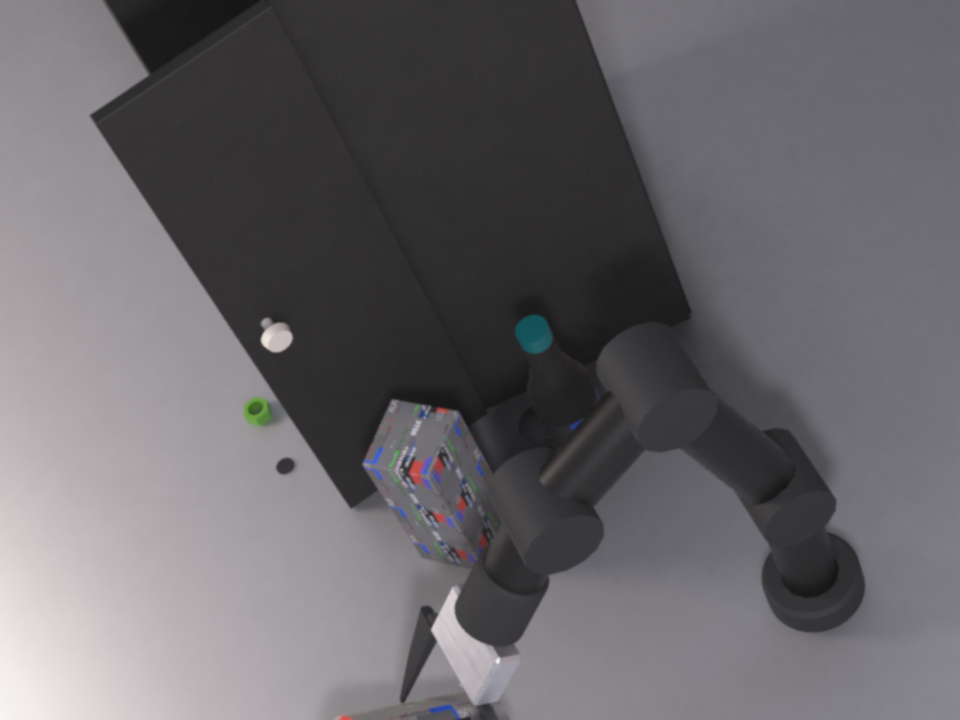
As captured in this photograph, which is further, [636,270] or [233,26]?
[636,270]

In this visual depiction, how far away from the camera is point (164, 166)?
5.936ft

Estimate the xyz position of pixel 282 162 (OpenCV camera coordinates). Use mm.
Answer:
(-166, -166, 1874)

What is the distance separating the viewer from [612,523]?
2.126m

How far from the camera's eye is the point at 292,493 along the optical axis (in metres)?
2.255

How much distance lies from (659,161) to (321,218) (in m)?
0.538

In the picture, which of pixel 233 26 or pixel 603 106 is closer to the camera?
pixel 233 26

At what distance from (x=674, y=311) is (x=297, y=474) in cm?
41.5

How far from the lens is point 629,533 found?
6.936ft

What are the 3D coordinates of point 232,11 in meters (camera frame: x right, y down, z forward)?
(-0.242, -0.341, 2.185)

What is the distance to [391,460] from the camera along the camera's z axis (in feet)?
6.619

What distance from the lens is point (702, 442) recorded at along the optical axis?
5.712 ft

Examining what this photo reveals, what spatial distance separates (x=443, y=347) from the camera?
7.006ft

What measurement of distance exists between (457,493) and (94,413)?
52.1 cm

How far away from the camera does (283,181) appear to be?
1.888 m

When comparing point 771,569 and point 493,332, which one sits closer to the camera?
point 771,569

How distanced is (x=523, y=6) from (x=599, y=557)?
54.9 cm
